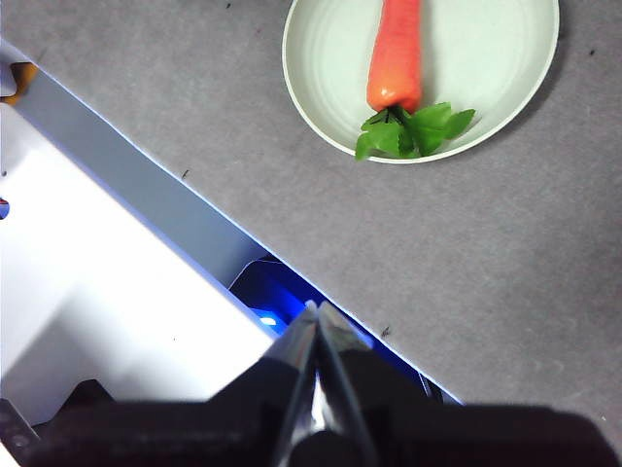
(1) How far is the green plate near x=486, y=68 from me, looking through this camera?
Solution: About 327 millimeters.
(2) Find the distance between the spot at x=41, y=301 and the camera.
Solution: About 404 millimeters.
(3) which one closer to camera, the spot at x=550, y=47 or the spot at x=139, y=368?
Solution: The spot at x=550, y=47.
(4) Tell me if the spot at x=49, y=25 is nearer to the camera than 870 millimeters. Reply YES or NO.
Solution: YES.
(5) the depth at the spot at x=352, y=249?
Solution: About 338 millimeters.
